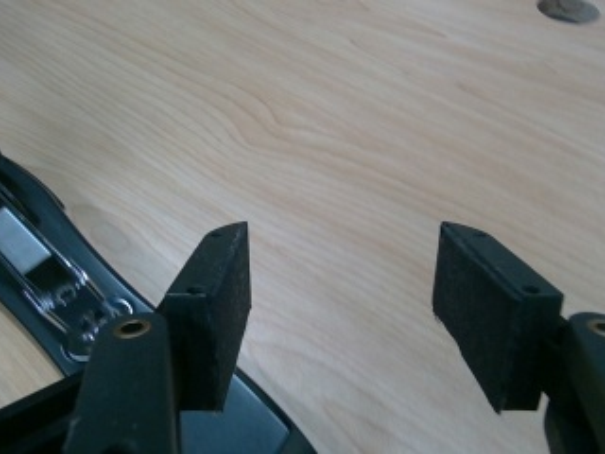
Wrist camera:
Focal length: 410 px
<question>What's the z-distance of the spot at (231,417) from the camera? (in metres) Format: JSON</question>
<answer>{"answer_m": 0.144}</answer>
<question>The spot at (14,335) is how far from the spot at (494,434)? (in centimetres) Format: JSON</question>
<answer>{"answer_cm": 20.1}</answer>
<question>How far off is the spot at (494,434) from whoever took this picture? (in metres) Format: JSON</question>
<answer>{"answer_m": 0.152}</answer>
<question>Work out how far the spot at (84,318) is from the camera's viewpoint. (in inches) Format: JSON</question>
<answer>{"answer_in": 6.0}</answer>
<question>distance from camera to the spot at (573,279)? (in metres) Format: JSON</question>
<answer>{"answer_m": 0.189}</answer>
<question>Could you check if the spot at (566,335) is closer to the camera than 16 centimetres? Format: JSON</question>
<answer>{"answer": true}</answer>
